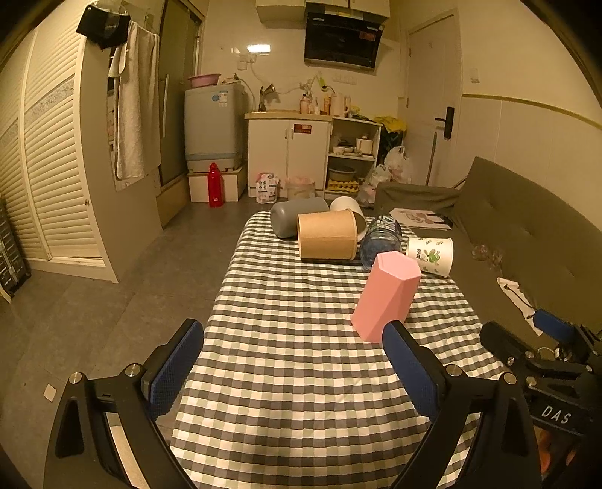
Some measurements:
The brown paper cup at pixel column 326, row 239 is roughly 9.1 cm across.
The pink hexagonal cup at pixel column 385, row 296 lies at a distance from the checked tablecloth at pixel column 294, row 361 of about 11.5 cm.
